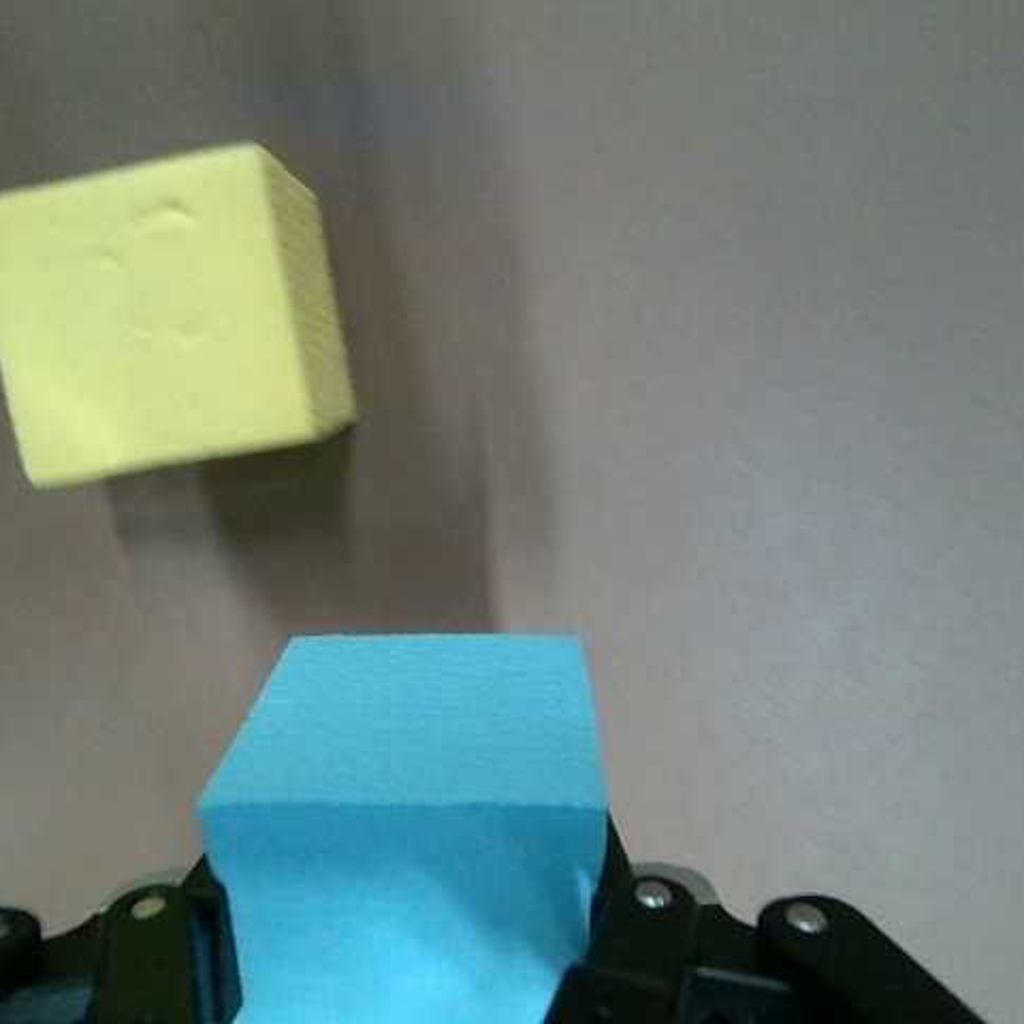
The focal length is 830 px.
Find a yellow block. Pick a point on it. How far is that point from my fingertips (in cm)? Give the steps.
Where the fingertips would meet: at (426, 816), depth ≈ 16.4 cm
Yellow block: at (158, 314), depth ≈ 16.2 cm
Ahead = object depth - fingertip depth = 16.2 - 16.4 = -0.2 cm
Right of the fingertips ≈ -5.3 cm
Down from the fingertips ≈ -9.9 cm
Straight-line distance = sqrt(ahead^2 + right^2 + down^2) = sqrt((-0.2)^2 + (-5.3)^2 + (-9.9)^2) = 11.2 cm
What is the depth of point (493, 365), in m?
0.218
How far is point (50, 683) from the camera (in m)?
0.252
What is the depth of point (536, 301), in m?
0.214
